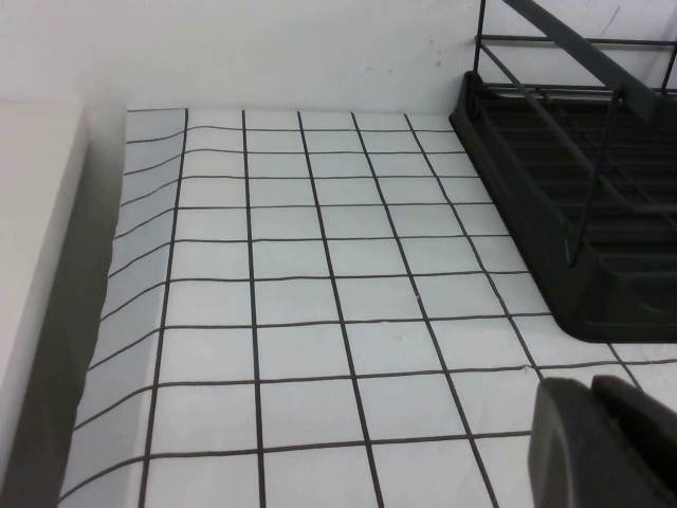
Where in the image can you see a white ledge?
[32,265]

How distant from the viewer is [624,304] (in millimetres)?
341

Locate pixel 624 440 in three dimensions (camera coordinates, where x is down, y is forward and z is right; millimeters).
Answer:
(25, 90, 39)

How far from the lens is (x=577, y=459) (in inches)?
3.36

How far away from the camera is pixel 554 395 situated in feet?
0.346

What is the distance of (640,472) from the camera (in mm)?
81

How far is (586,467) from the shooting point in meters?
0.083

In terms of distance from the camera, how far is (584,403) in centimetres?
10.0

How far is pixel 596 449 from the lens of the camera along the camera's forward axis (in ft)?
0.284

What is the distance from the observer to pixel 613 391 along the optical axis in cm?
10.5

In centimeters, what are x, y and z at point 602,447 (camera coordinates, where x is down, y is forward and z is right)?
(2.5, 8.7, 3.5)
